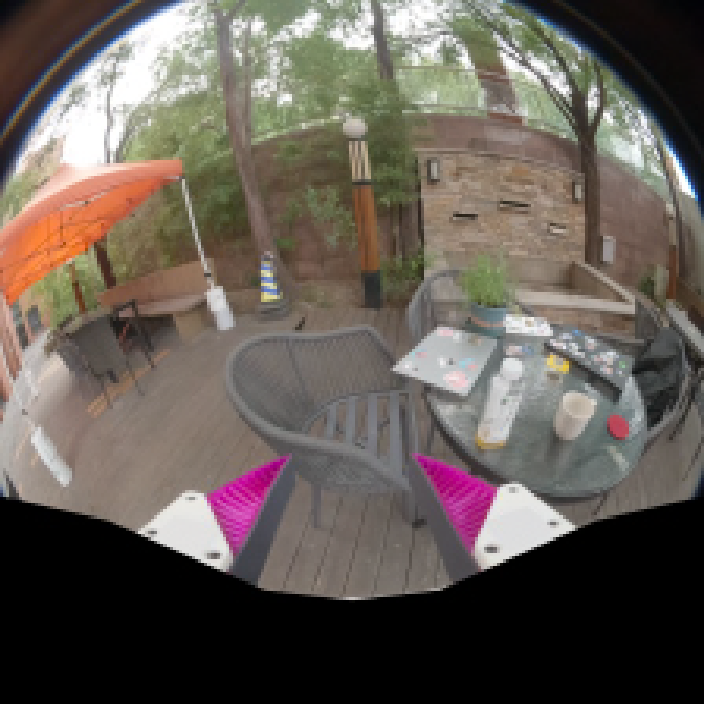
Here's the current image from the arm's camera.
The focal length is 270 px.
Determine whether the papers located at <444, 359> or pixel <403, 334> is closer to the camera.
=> The papers located at <444, 359>
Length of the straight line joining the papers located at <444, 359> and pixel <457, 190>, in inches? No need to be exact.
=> 122 in
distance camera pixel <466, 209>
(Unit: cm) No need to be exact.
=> 295 cm
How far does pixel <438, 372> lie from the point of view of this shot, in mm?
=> 728 mm
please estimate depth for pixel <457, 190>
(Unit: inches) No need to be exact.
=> 112 in
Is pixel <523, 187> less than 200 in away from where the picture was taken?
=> Yes
